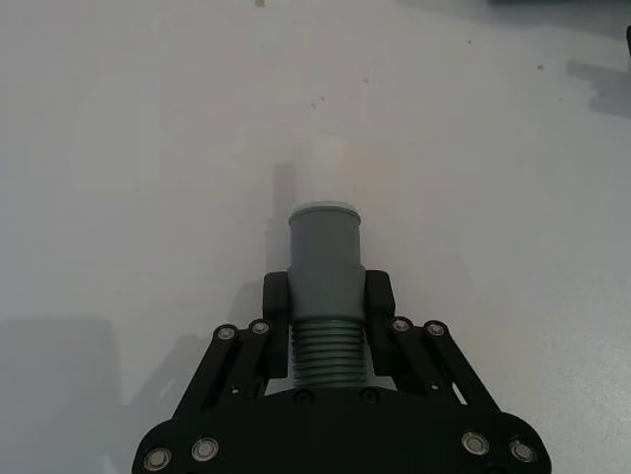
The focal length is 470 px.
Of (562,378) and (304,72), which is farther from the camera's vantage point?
(304,72)

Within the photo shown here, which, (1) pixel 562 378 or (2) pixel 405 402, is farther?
(1) pixel 562 378

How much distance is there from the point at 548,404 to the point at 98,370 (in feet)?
0.578

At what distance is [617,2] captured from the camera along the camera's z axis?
0.832 ft

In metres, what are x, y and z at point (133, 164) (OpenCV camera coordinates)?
(-0.082, -0.033, 0.207)

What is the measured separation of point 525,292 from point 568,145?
0.258 feet

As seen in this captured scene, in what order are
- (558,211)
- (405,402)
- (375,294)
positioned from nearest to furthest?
(405,402) → (375,294) → (558,211)

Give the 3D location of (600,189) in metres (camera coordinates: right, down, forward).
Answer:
(0.132, -0.022, 0.216)

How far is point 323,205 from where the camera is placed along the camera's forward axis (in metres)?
0.172

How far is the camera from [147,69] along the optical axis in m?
0.225

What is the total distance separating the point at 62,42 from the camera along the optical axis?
0.747 feet

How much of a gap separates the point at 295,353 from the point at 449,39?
0.606ft

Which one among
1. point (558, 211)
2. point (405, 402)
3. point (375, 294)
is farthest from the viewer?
point (558, 211)

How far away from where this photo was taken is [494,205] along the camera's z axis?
0.694 feet

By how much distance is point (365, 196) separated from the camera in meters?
0.209

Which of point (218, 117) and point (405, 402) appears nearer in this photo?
point (405, 402)

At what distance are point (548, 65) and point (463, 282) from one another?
0.129 m

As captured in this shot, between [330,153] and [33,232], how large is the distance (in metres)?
0.129

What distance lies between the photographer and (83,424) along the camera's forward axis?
6.69 inches

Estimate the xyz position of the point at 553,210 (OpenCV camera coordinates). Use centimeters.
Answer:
(10.8, -1.2, 21.2)

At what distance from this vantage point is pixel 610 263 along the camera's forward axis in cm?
20.4

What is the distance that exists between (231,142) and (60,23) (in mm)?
112

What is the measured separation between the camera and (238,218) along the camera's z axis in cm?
20.3
